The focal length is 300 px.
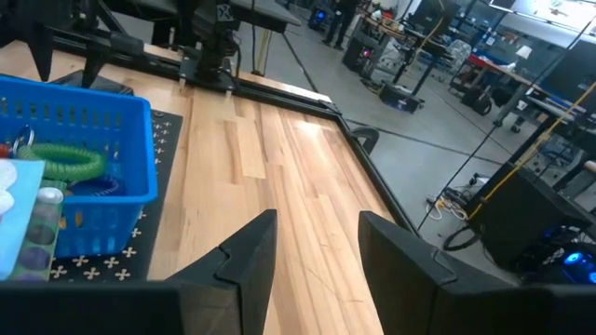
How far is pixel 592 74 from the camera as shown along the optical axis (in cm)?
229.6

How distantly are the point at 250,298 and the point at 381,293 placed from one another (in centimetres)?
4.0

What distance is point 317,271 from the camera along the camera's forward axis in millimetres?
415

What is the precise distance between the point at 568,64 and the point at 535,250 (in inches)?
65.30

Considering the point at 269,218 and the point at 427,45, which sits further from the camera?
the point at 427,45

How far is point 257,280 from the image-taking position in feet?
0.23

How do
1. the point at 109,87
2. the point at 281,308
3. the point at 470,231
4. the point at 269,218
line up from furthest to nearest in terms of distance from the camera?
1. the point at 470,231
2. the point at 109,87
3. the point at 281,308
4. the point at 269,218

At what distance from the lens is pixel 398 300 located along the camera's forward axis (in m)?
0.07

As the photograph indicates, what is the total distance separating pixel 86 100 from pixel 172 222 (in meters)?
0.21

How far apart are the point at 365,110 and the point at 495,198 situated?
6.264 ft

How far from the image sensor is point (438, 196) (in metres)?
2.51

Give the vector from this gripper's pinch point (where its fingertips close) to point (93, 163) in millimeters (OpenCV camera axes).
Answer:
(-142, -23, 86)

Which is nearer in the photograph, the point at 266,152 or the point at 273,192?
the point at 273,192

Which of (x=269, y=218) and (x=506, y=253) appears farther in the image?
(x=506, y=253)

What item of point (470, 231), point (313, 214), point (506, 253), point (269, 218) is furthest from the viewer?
point (470, 231)

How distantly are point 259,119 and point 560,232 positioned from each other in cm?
219.0

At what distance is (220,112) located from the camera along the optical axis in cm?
65.6

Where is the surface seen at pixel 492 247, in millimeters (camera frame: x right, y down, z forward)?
(1408, 554, 2141)

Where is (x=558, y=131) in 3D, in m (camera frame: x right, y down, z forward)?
(2.119, -0.305, 2.409)

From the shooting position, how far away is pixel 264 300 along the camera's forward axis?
82mm

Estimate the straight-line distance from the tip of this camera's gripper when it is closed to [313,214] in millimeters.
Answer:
402

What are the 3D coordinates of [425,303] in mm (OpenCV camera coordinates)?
(27, 28, 63)

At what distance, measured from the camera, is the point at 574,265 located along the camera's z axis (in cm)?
185.7

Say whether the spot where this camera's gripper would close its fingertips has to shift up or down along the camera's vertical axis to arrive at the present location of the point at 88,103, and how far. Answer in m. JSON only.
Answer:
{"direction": "up", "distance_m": 0.064}

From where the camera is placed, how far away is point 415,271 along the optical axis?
0.07 metres

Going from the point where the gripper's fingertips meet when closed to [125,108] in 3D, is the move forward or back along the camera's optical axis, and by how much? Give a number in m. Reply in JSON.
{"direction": "forward", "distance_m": 0.110}

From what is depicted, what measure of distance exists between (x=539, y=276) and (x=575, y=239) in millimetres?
326
